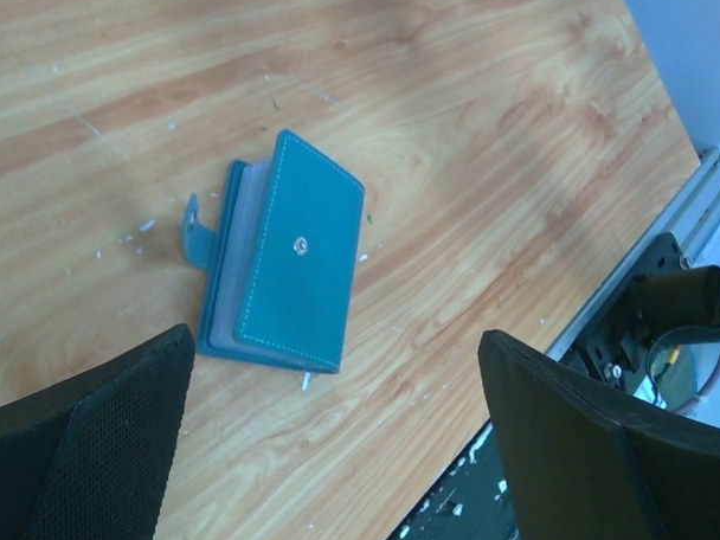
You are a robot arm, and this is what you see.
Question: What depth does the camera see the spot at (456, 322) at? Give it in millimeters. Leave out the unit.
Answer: 344

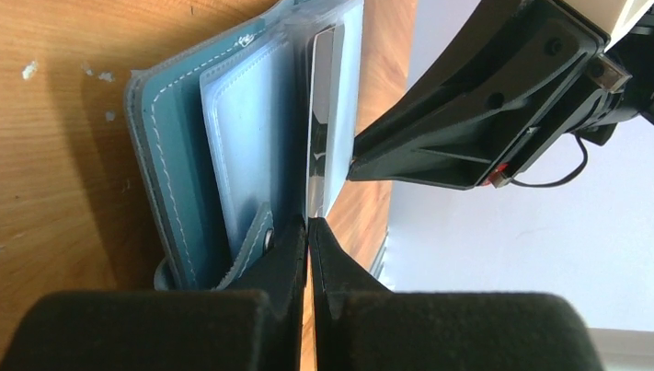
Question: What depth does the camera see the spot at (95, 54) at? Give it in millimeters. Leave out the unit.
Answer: 72

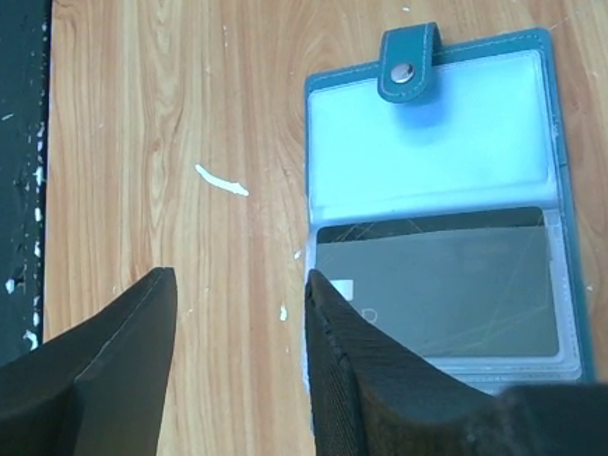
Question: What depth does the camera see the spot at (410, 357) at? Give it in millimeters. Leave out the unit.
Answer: 95

